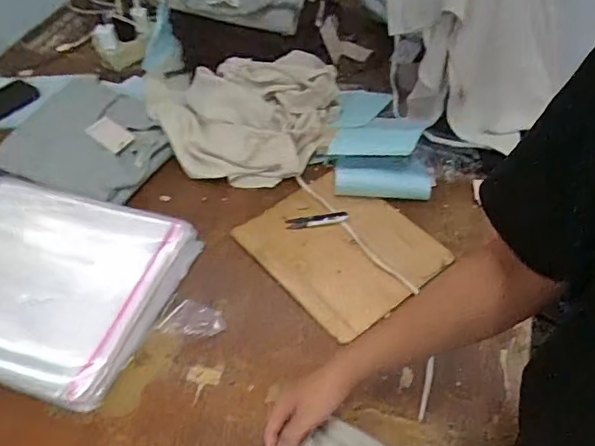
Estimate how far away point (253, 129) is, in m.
0.899
